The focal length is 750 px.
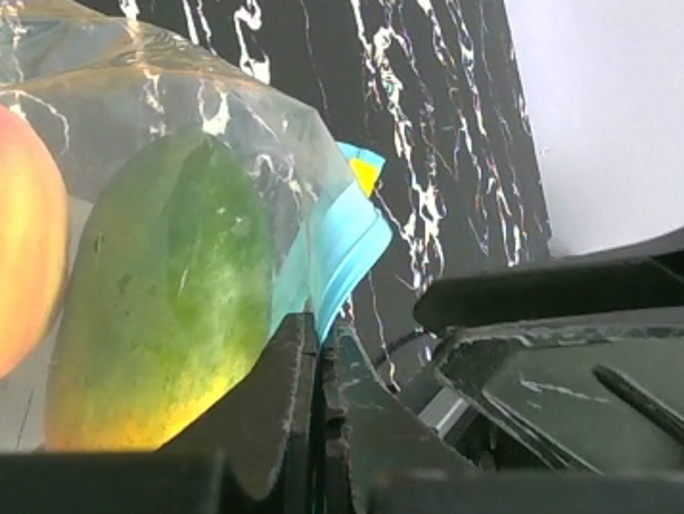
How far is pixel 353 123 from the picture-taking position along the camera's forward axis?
0.444m

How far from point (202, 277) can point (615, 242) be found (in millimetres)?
695

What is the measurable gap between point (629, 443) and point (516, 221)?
498mm

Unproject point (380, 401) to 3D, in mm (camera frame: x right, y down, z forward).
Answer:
(5, 19, 100)

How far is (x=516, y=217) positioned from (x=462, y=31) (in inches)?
6.60

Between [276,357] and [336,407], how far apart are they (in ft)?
0.072

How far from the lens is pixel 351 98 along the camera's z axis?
44.5 cm

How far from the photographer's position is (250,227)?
15.3 centimetres

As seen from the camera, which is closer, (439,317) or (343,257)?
(343,257)

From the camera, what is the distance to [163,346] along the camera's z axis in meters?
0.145

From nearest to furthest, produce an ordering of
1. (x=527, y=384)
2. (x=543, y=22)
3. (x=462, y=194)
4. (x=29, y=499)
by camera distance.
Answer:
(x=29, y=499) < (x=527, y=384) < (x=462, y=194) < (x=543, y=22)

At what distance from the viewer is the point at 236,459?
79mm

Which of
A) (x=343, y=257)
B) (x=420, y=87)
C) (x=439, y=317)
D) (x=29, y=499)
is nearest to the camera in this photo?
(x=29, y=499)

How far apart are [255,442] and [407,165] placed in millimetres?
423

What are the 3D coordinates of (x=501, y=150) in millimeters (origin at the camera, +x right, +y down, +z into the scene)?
(136, -91, 642)

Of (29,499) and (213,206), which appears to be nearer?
(29,499)

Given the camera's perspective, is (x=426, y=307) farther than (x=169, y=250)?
Yes

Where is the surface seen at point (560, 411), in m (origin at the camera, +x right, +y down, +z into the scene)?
(0.049, 0.035, 0.170)

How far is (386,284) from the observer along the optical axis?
457mm

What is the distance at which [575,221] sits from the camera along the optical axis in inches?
30.76

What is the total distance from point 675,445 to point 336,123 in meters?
0.294

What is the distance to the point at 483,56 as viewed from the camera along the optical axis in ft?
2.078

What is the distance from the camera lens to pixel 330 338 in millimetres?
131
